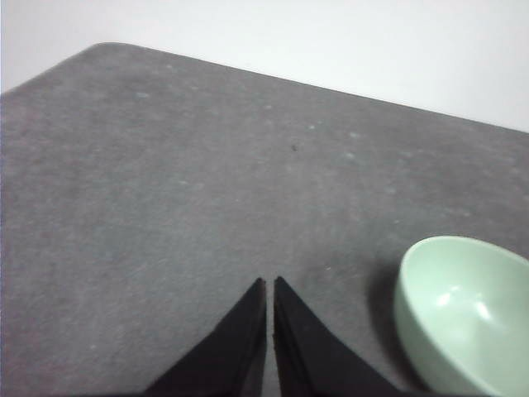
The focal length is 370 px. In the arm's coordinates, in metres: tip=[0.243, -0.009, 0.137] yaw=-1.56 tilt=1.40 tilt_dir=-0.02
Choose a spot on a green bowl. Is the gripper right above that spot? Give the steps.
Green bowl: at (463, 315)
Spot straight below the gripper: below the image
Error right in the image ≈ 0.172 m
Error up in the image ≈ 0.114 m
Image right, in the arm's axes = (cos(yaw), sin(yaw)) = (cos(-1.56), sin(-1.56)) = (0.011, -1.000)
Image up, in the arm's axes = (-sin(yaw), cos(yaw)) = (1.000, 0.011)
Move = error right × image right + error up × image up = 0.172 × (0.011, -1.000) + 0.114 × (1.000, 0.011) = (0.116, -0.171) m
Target = tip + move = (0.243, -0.009) + (0.116, -0.171) = (0.359, -0.180) m
Length of the move = √(0.116² + (-0.171)²) = 0.207 m
Lined up (within 0.02 m)? 0.207 ≥ 0.02, so no
